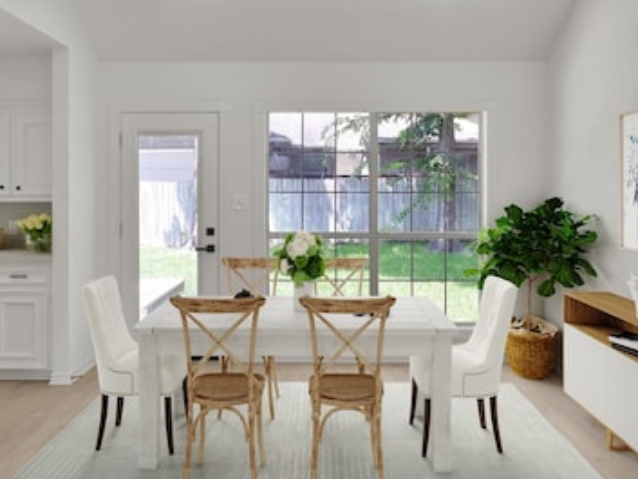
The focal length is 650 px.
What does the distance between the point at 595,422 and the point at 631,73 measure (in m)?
2.08

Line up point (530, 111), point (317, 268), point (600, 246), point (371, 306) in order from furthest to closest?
point (530, 111), point (600, 246), point (317, 268), point (371, 306)

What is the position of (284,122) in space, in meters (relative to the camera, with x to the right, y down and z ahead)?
(-0.29, -1.00, 5.45)

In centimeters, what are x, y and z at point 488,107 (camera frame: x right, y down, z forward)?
(139, -108, 525)

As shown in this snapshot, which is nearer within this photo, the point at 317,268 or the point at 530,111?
the point at 317,268

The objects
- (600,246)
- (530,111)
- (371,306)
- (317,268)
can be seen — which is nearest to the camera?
(371,306)

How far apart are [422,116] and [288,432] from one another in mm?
2929

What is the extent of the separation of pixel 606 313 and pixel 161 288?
338 centimetres

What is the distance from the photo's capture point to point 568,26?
4.75 metres

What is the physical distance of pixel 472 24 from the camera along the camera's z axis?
4.86 meters

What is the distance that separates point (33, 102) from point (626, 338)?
4307mm

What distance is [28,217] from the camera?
16.8 feet

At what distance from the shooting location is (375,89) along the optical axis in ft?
17.3

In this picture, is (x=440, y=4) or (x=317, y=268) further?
(x=440, y=4)

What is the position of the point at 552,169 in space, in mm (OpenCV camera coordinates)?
(1869, -571, 5189)

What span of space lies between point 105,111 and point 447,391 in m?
3.61

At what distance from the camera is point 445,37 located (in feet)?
16.4

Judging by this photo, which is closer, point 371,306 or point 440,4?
point 371,306

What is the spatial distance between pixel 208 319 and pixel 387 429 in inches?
49.0

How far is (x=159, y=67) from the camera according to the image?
524 centimetres

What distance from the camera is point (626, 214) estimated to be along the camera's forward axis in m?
3.92

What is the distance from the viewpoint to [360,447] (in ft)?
11.5

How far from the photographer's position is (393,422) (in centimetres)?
392
